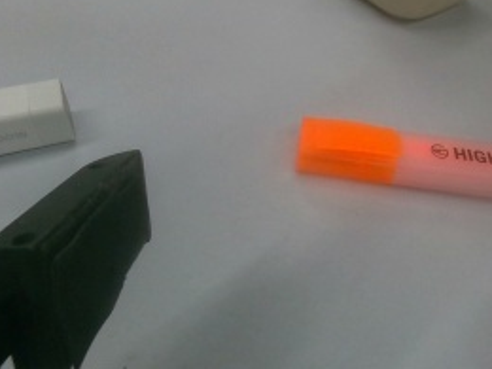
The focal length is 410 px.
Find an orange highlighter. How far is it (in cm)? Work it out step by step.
Position in the image: (352, 150)
Opposite edges: (403, 184), (410, 136)
Apparent size = sqrt((410 - 403)^2 + (184 - 136)^2) = 49 px
True size ≈ 2.0 cm
Distance from the camera = focal length * true size / apparent size = 410 * 2.0 / 49 = 16.7 cm
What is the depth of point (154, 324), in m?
0.127
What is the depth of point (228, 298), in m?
0.135
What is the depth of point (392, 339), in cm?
13.1
